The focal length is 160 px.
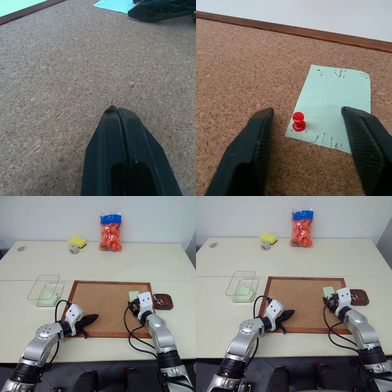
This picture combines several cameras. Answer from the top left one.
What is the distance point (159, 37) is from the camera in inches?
6.50

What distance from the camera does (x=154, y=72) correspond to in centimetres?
13.0

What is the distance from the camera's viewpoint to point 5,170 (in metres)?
0.084

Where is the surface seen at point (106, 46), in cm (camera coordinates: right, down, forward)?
(0.9, -5.1, 15.7)

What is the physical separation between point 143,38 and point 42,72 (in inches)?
4.17

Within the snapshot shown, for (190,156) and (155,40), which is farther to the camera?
(155,40)

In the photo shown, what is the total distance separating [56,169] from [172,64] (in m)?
0.122

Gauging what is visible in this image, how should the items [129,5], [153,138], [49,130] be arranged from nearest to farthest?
[153,138]
[49,130]
[129,5]

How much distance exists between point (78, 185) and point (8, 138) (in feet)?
0.167

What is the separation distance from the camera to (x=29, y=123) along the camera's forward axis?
103 mm

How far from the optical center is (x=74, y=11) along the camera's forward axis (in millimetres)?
215

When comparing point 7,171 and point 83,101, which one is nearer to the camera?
point 7,171

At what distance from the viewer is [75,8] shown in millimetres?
222

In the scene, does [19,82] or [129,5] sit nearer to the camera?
[19,82]

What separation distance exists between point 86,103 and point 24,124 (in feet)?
0.135

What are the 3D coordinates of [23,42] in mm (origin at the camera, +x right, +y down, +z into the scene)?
(-76, -56, 166)

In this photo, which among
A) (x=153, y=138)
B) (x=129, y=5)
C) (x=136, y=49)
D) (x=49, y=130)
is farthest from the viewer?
(x=129, y=5)

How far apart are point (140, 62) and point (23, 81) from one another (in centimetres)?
9.8

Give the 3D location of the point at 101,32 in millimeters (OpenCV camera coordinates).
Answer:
(4, -71, 175)

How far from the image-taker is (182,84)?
0.120 meters

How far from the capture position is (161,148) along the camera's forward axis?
2.69 inches

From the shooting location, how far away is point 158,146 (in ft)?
0.227

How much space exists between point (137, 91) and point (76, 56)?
6.7 centimetres
